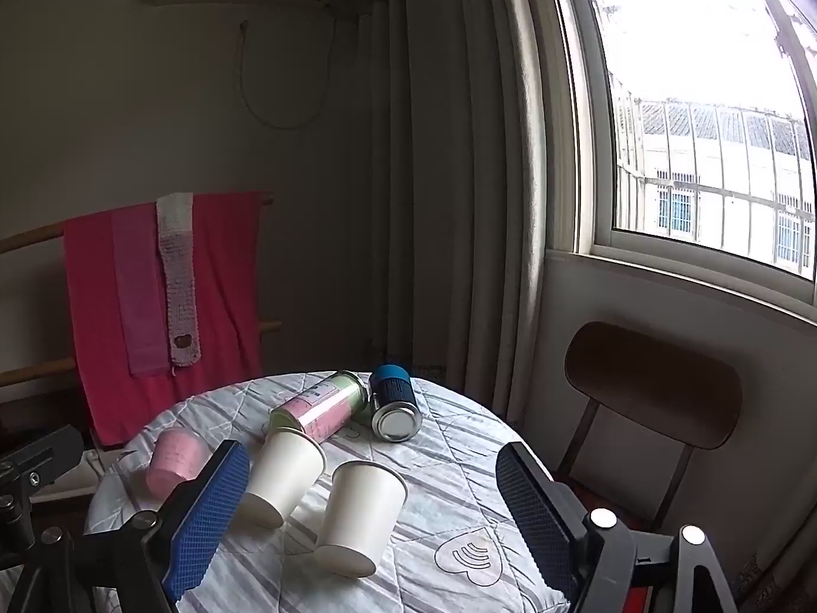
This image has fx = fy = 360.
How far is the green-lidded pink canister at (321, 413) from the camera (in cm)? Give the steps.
True span: about 6.6 cm
Opposite edges: (306, 389), (333, 433)
Apparent span = sqrt((333 - 306)^2 + (433 - 389)^2) = 52 px
Depth = focal length * true span / apparent span = 360 * 6.6 / 52 = 45.7 cm
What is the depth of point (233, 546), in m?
0.289
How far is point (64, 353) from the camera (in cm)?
112.1
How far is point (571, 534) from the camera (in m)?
0.067
